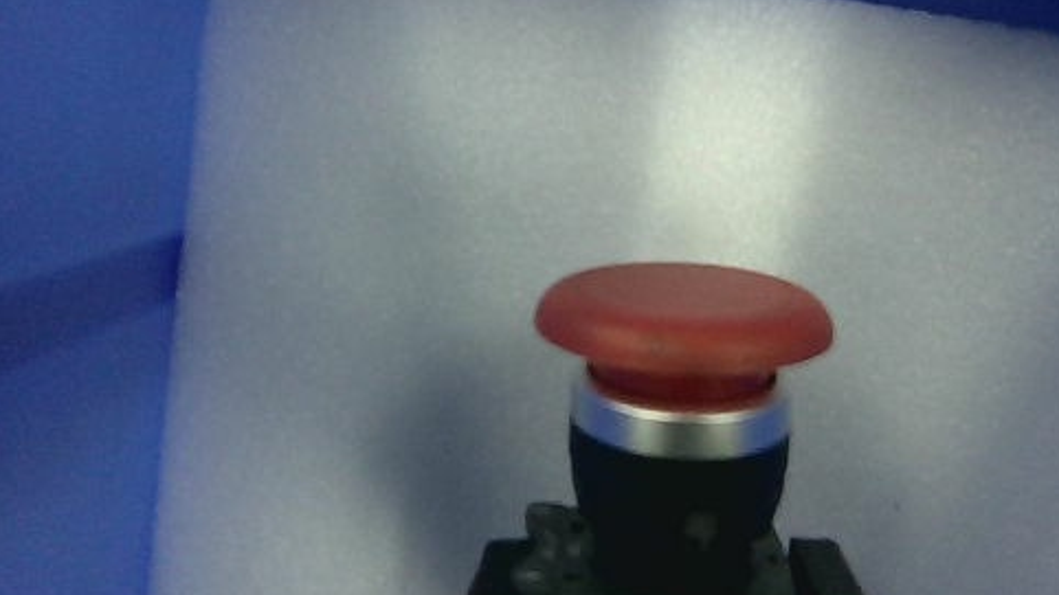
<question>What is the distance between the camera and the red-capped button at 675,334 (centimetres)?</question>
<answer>Estimated at 13.0 centimetres.</answer>
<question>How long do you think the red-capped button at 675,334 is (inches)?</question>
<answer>1.5 inches.</answer>
